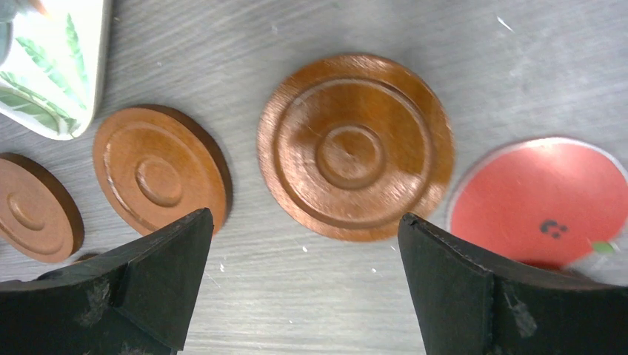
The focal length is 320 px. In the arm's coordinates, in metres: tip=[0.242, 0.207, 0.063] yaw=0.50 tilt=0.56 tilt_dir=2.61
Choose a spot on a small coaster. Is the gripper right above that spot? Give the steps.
Small coaster: at (42, 229)
Going straight down, the gripper lands at: (328, 182)
Error right in the picture ~ -0.271 m
Error up in the picture ~ -0.080 m
Picture right, in the arm's axes = (cos(yaw), sin(yaw)) = (cos(0.50), sin(0.50)) = (0.878, 0.479)
Picture up, in the arm's axes = (-sin(yaw), cos(yaw)) = (-0.479, 0.878)
Move = error right * picture right + error up * picture up = -0.271 * (0.878, 0.479) + (-0.080) * (-0.479, 0.878) = (-0.200, -0.200) m
Goal = tip + move = (0.242, 0.207) + (-0.200, -0.200) = (0.042, 0.007) m
Distance to move = sqrt((-0.200)**2 + (-0.200)**2) = 0.283 m
Lined up (within 0.02 m)? 0.283 >= 0.02, so no
